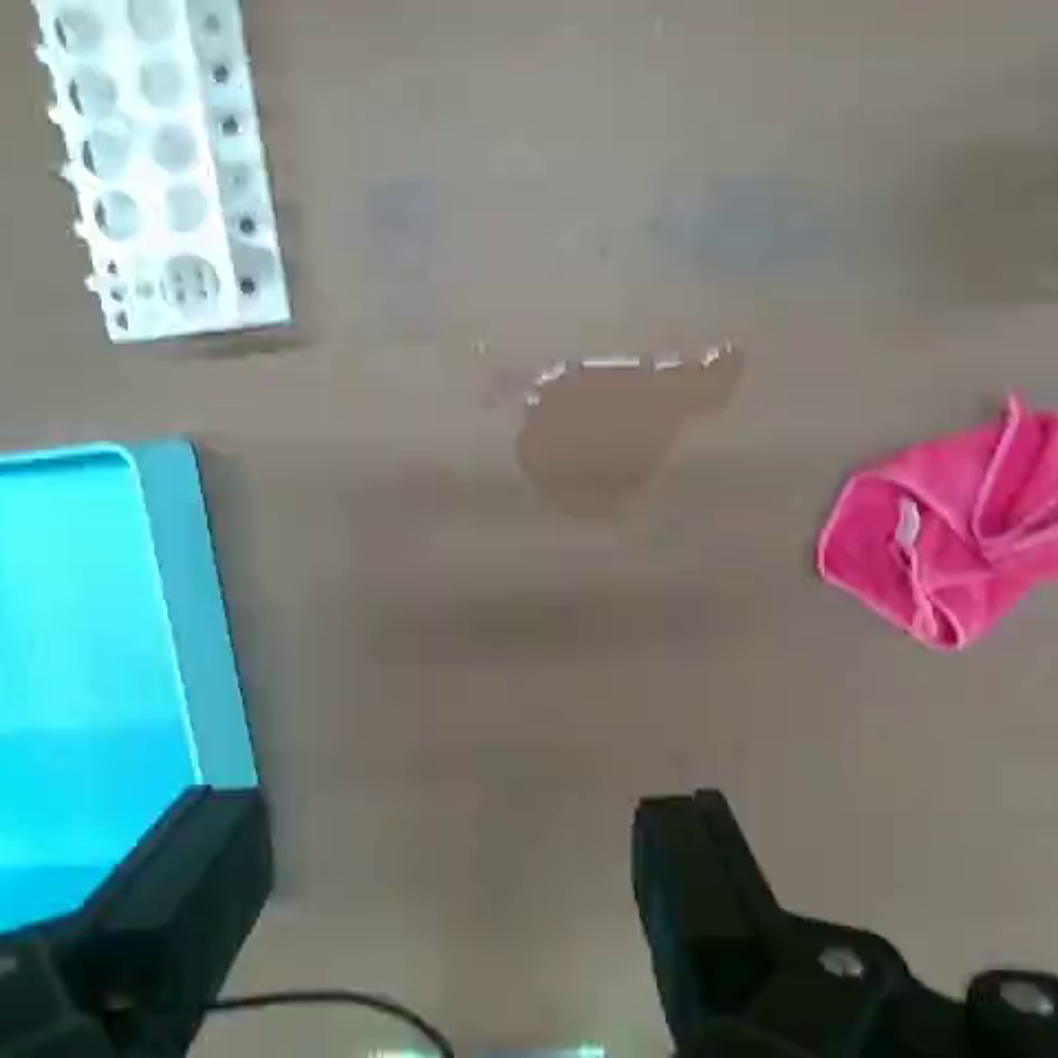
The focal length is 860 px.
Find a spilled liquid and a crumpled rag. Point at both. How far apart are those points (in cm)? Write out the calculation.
Spilled liquid: pixel (620, 417), depth ~ 53.3 cm
Crumpled rag: pixel (970, 519), depth ~ 52.9 cm
Difference in the image plane ~ 22.7 cm
Depth difference = 53.3 - 52.9 = 0.4 cm
Distance = sqrt(difference in the image plane**2 + depth difference**2) = sqrt(22.7**2 + 0.4**2) = 22.7 cm
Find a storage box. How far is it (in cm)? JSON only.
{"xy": [1, 662], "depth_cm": 58.1}
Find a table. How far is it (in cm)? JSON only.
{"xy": [463, 640], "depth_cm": 57.1}
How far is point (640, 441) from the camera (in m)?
0.54
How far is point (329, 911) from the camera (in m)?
0.63
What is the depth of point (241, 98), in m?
0.49
